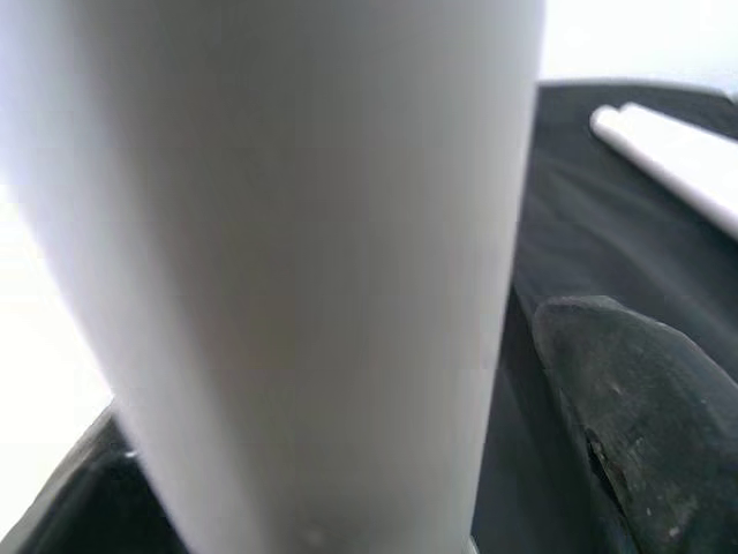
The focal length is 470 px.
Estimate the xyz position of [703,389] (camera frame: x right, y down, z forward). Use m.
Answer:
(0.043, 0.015, 0.059)

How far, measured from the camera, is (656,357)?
63mm

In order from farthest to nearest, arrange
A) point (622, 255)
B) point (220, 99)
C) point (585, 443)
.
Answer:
point (622, 255), point (585, 443), point (220, 99)

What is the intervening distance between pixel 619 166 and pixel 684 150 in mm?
39

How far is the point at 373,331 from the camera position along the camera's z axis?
0.061 metres

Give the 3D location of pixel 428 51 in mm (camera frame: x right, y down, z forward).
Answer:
(10, -37, 79)

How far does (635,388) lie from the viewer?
0.207 feet

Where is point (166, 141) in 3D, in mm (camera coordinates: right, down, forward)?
(-22, -14, 50)

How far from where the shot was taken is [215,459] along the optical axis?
5.7 centimetres

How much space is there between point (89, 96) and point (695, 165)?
0.310 meters

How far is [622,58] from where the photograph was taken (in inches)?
15.11

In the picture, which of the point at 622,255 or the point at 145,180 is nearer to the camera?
the point at 145,180

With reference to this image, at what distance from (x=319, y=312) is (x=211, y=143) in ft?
0.073

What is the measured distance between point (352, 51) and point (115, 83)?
2.6cm

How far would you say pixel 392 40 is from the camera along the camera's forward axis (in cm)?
6.0

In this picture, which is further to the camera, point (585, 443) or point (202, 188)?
point (585, 443)

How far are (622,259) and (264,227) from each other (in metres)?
0.220

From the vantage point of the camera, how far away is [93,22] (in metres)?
0.050

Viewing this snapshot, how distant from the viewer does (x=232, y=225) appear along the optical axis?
52mm

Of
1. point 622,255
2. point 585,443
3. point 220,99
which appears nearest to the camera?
point 220,99

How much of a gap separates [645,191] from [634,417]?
0.266 metres

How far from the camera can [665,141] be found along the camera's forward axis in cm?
29.3

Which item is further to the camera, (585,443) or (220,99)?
(585,443)
